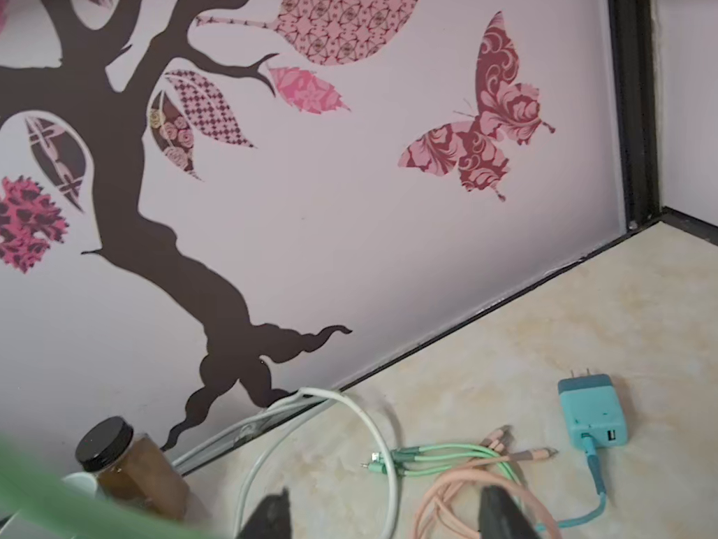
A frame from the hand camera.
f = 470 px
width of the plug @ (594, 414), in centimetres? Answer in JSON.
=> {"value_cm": 4.2}
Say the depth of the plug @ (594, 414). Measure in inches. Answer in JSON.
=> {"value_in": 13.9}
